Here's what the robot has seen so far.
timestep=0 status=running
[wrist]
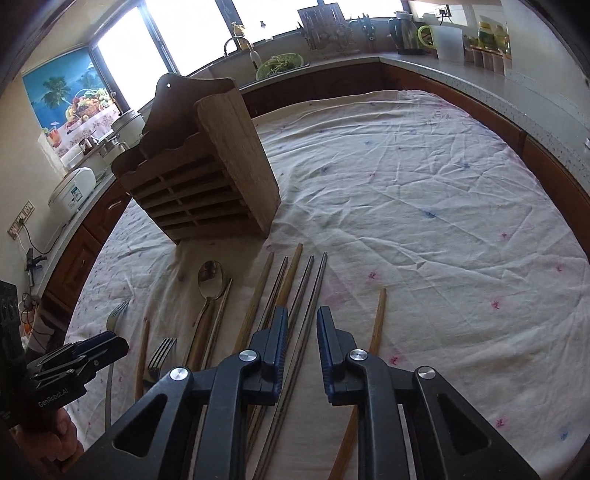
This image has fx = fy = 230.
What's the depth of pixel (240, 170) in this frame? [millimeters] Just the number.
174

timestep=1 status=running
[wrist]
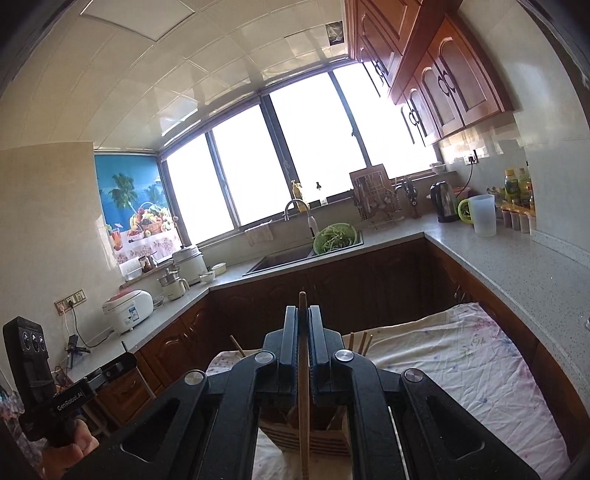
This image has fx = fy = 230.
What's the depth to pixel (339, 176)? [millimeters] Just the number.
1820

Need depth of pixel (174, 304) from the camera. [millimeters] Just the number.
1334

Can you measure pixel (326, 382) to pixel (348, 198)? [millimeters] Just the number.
1714

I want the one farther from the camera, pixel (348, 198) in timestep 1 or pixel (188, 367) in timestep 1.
pixel (348, 198) in timestep 1

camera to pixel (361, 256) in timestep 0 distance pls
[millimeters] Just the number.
171

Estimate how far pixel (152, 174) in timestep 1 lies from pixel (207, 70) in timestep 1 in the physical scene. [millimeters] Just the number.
1334

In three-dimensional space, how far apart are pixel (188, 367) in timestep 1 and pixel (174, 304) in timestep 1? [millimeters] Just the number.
434

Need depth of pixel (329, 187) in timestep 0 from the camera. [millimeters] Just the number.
236

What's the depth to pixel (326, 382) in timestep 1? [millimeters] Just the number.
68

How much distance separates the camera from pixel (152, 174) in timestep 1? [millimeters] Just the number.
1973

